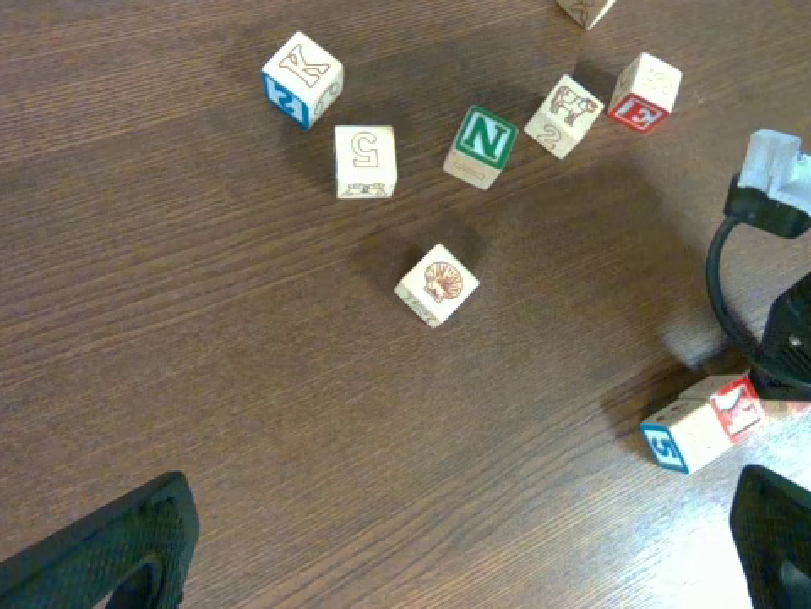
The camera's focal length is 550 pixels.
lateral gap from the gripper to the pale-lettered block located at (303, 70) ... left 0.08 metres
remaining stroke from fingertips to the butterfly block located at (438, 285) ... 0.19 metres
remaining fingertip advance to the pale-lettered block located at (303, 70) ... 0.24 metres
the pale-lettered block located at (303, 70) vertical displacement from end effector boresight, wrist camera ... up 0.06 metres
